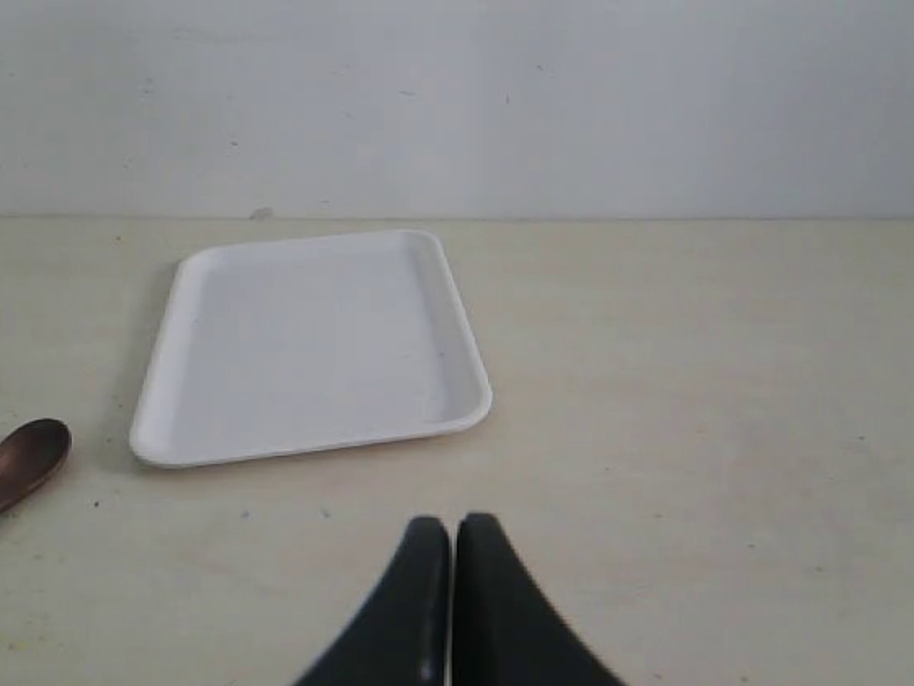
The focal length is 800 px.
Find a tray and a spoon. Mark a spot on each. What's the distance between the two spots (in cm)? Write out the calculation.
Tray: pixel (315, 343), depth ≈ 52.0 cm
Spoon: pixel (25, 461), depth ≈ 41.5 cm
Offset across the image ≈ 14.3 cm
Depth offset = 52.0 − 41.5 = 10.5 cm
Straight-line distance = √(offset across the image² + depth offset²) = √(14.3² + 10.5²) = 17.7 cm
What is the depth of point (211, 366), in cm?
50.2
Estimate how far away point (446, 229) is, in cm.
66.5
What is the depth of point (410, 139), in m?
0.645
